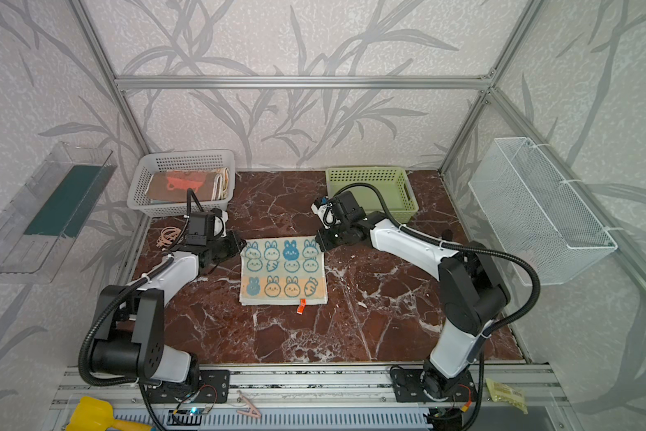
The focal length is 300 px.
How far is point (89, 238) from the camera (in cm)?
88.8
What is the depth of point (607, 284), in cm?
64.9
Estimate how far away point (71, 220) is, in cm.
62.8
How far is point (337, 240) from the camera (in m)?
0.811
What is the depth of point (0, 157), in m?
0.608
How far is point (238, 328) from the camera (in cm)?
85.4
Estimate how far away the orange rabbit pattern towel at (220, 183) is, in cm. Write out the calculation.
Opposite edges: (219, 199), (222, 167)
Physical size: about 12.3 cm
Apparent size = sqrt((222 - 219)^2 + (199 - 167)^2) = 32 px
Depth = focal length * physical size / apparent size = 300 * 12.3 / 32 = 115.3 cm
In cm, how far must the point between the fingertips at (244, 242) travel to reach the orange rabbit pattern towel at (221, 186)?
26.9
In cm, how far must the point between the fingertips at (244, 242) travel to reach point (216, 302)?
19.3
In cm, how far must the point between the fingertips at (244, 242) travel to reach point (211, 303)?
20.3
